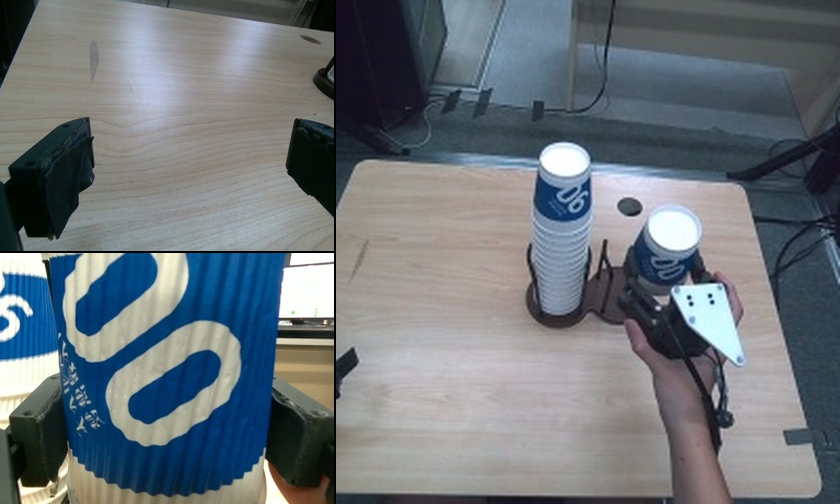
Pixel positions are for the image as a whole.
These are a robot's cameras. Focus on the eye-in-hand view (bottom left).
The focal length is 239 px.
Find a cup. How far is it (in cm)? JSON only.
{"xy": [167, 367], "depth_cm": 5.1}
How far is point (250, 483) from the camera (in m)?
0.065
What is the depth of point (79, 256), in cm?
4.8
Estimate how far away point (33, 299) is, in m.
0.155
